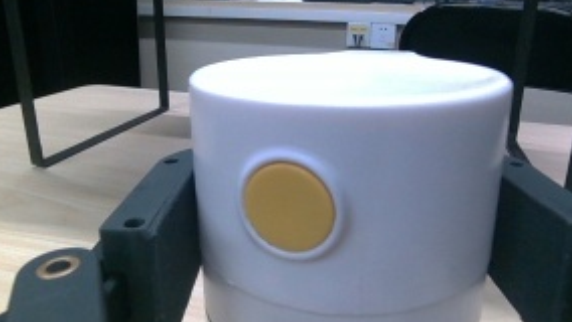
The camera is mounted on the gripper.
Q: Given 6.2 inches, is the point at (196, 242) nearer the camera than that?
A: Yes
Q: Estimate the distance between the camera and the round yellow button located at (289, 206).
A: 2.8 inches
Q: How far is it from the point at (421, 45) over to the round yellow button located at (289, 206)?
A: 38.5 inches
Q: At what distance from the camera does the point at (425, 194) appear?
A: 2.7 inches
Q: please estimate depth for the point at (168, 258)
A: 3.0 inches
Q: how far away is the point at (212, 121) from the camera in this shot
A: 3.0 inches
Q: From the viewpoint of this shot, is the point at (421, 45) under 20 inches away?
A: No
